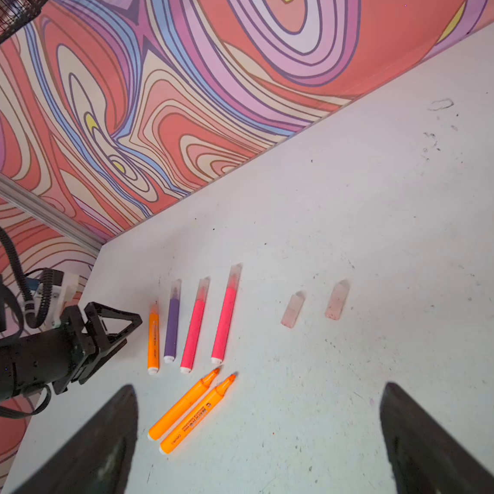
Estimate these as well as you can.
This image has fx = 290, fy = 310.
**If a horizontal line swept up the image from its bottom edge, which would it touch first, the orange pen at pixel (x=160, y=428) or the pink pen at pixel (x=220, y=341)?**
The orange pen

**Would the left arm have the shorter reach to the orange pen at pixel (x=160, y=428), if arms stood at the photo's left and right edges?**
Yes

**Which side edge of the image is the orange pen at pixel (x=160, y=428) not close to, right or left?**
Right

